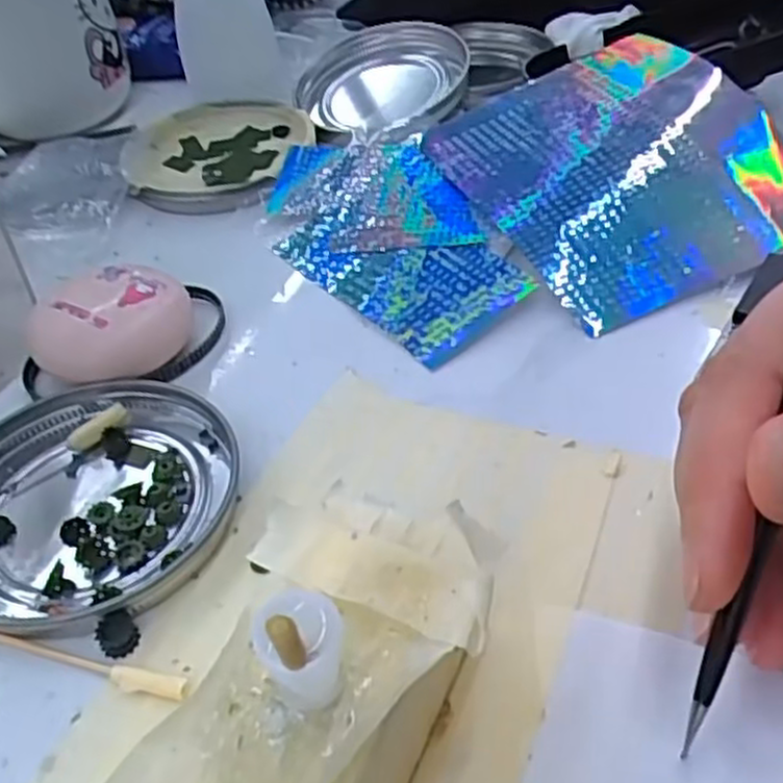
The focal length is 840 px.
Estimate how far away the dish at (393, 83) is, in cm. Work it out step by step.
Endpoints: (304, 111), (466, 43)
Real span ≈ 7.7 cm
Apparent span = sqrt((466 - 304)^2 + (111 - 43)^2) = 176 px
Distance = focal length * real span / apparent span = 840 * 7.7 / 176 = 36.8 cm
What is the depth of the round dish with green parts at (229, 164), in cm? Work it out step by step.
Endpoints: (119, 158), (315, 142)
Real span ≈ 8.3 cm
Apparent span = sqrt((315 - 119)^2 + (158 - 142)^2) = 197 px
Distance = focal length * real span / apparent span = 840 * 8.3 / 197 = 35.4 cm
